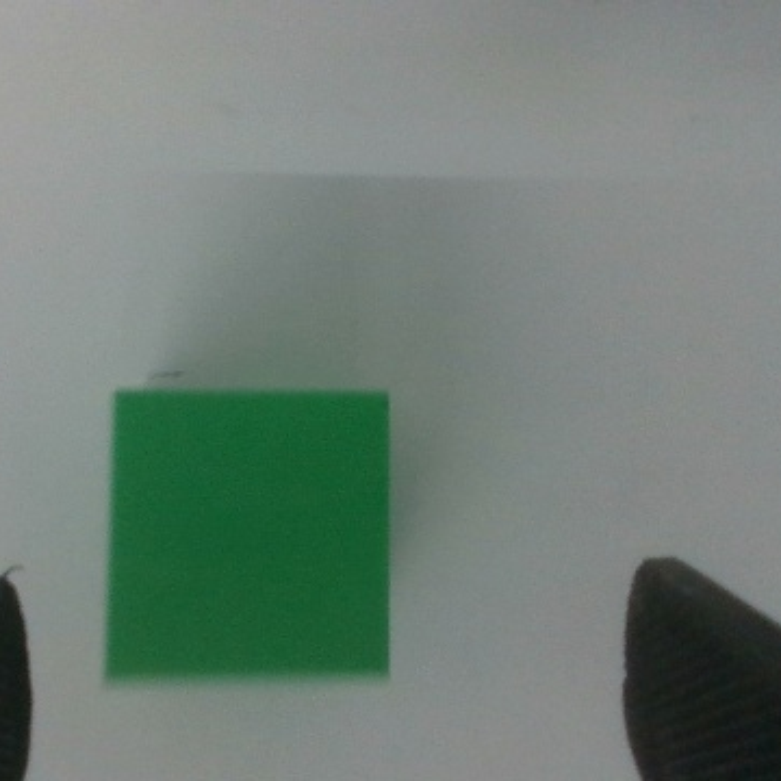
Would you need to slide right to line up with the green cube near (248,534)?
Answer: No.
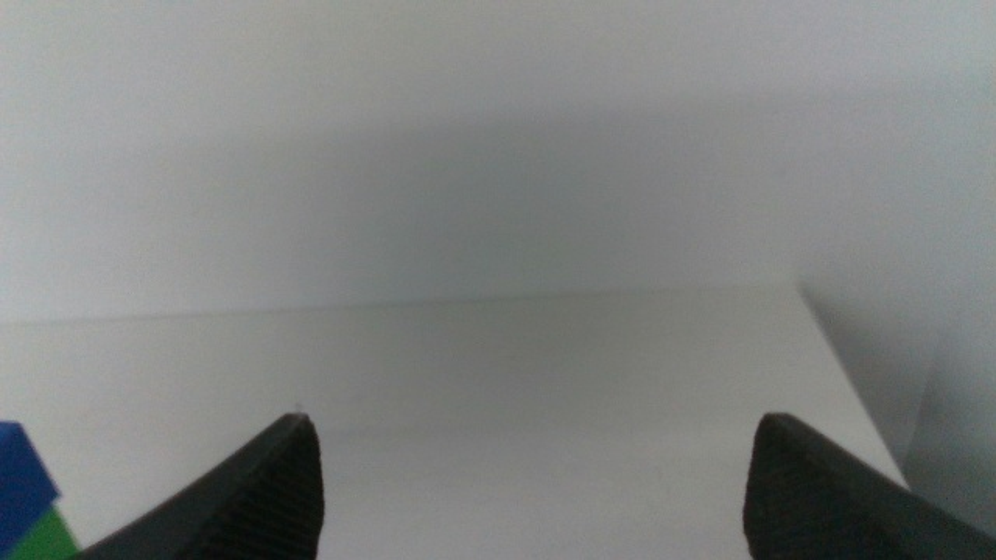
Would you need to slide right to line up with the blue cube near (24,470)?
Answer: No.
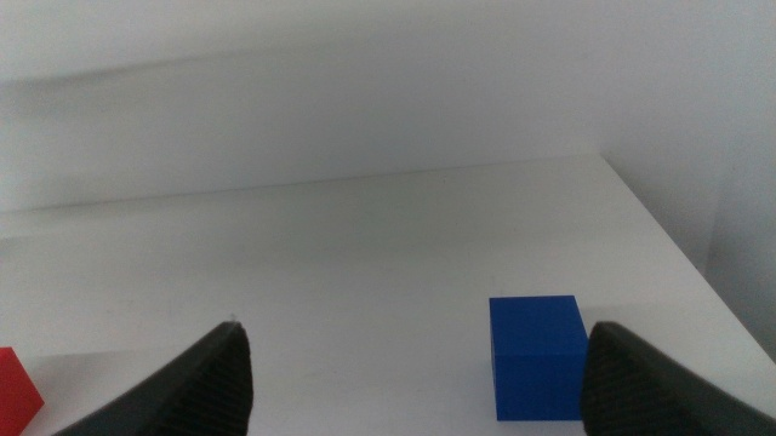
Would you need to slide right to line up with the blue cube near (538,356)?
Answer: Yes.
